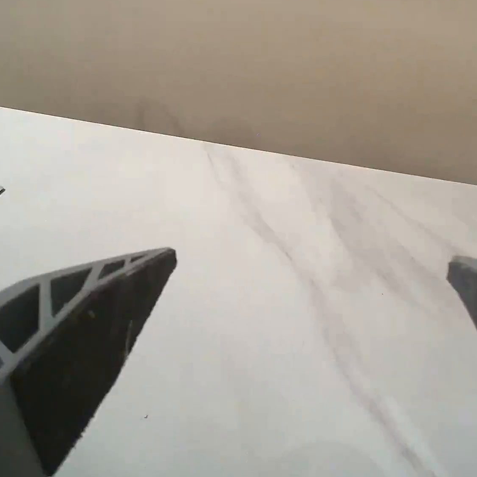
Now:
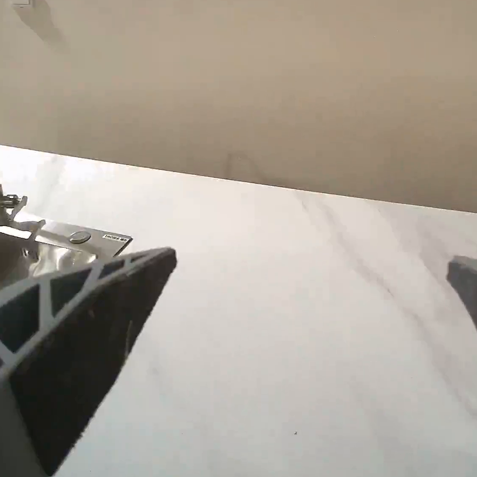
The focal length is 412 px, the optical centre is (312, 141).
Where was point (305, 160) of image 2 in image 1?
[226, 112]
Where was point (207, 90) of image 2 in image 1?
[116, 30]
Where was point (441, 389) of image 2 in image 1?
[328, 367]
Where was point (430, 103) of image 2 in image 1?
[360, 54]
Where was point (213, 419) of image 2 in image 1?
hidden
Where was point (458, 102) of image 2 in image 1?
[390, 55]
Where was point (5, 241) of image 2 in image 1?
out of view
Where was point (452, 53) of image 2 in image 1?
[385, 1]
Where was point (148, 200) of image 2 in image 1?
[33, 148]
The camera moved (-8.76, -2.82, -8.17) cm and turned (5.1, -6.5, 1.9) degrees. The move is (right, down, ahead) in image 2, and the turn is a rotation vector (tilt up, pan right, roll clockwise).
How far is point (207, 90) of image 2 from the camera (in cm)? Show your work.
In image 1: (116, 30)
Lens distortion: too large to triangulate
Depth ≈ 116.8 cm
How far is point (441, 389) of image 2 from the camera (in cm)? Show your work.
In image 1: (328, 367)
Lens distortion: too large to triangulate
Depth ≈ 48.8 cm
